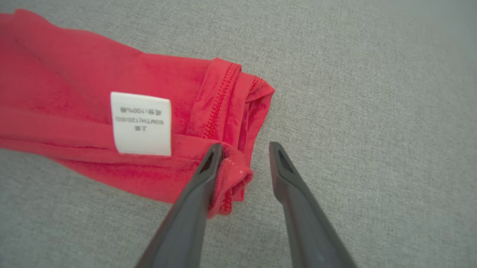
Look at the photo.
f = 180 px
1. How far away from the viewer does the white care label sit?
[A] 51 mm [B] 92 mm
B
2. Looking at the white care label, how wide is it?
[A] 51 mm [B] 27 mm
B
